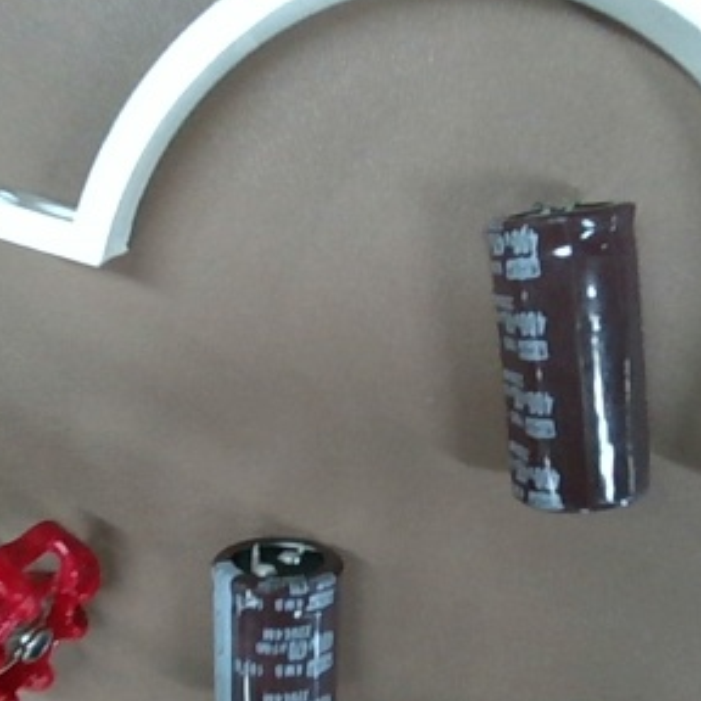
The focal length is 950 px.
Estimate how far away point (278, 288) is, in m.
0.215
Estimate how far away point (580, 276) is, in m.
0.185
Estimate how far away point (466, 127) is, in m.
0.203
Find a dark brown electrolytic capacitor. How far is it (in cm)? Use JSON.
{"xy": [563, 264], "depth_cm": 18.5}
